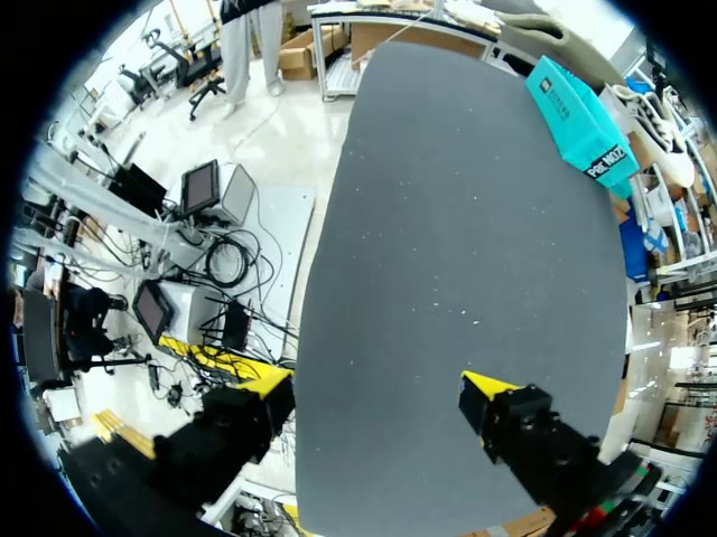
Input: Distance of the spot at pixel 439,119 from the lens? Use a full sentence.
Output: From the viewpoint of this photo, the spot at pixel 439,119 is 34.2 cm away.
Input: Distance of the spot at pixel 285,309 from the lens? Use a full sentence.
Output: From the viewpoint of this photo, the spot at pixel 285,309 is 93.4 cm away.
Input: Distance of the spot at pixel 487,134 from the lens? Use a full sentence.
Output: From the viewpoint of this photo, the spot at pixel 487,134 is 34.4 cm away.
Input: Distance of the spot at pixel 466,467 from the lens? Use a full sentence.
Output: From the viewpoint of this photo, the spot at pixel 466,467 is 25.7 cm away.
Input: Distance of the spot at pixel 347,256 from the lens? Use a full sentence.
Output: From the viewpoint of this photo, the spot at pixel 347,256 is 29.3 cm away.
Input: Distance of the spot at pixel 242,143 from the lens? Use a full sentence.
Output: From the viewpoint of this photo, the spot at pixel 242,143 is 113.0 cm away.
